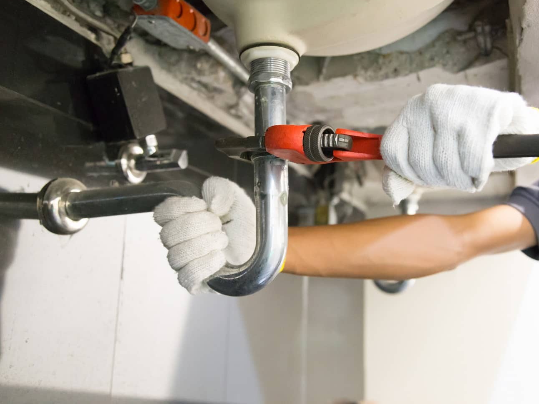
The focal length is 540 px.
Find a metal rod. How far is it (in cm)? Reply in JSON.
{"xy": [264, 187], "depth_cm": 52.7}
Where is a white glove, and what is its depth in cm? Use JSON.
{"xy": [453, 139], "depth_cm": 44.0}
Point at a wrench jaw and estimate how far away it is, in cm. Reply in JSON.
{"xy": [305, 144], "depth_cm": 46.7}
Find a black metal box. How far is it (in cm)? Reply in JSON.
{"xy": [126, 103], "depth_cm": 64.5}
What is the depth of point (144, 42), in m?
0.747
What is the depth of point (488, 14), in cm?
69.3
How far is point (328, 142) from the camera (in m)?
0.462
